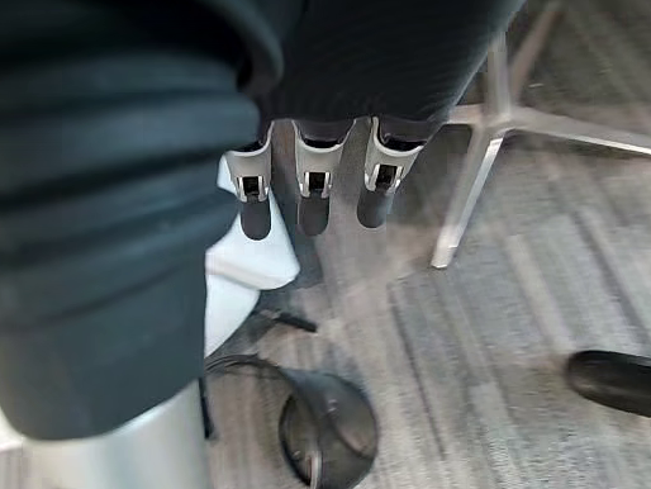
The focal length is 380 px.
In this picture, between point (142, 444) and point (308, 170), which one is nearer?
point (142, 444)

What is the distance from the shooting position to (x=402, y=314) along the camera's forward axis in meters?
0.63

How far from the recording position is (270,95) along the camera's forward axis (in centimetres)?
6.6

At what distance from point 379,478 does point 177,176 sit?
25.33 inches

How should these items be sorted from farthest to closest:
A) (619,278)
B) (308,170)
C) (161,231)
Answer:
(619,278), (308,170), (161,231)

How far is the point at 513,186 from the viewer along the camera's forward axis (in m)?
0.60

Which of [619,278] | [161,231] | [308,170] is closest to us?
[161,231]

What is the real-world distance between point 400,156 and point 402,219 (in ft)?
1.78

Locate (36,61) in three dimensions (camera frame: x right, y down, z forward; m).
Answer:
(-0.030, -0.019, 0.037)

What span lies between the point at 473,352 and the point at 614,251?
22.3 centimetres

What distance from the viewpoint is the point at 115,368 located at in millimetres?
56

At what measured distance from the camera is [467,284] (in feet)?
1.95

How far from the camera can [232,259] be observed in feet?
1.50

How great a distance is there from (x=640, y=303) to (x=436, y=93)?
57.2cm

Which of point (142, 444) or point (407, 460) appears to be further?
point (407, 460)

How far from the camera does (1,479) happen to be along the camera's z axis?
3.231 ft

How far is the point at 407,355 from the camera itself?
605mm

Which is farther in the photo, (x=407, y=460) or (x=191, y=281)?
(x=407, y=460)

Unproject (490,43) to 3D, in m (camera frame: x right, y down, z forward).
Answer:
(0.027, -0.033, 0.066)

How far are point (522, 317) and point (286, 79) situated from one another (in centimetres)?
57.6

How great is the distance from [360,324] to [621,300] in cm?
34.9

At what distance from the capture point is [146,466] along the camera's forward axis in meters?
0.06

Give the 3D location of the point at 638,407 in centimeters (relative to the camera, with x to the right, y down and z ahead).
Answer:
(35.8, 18.7, 46.2)
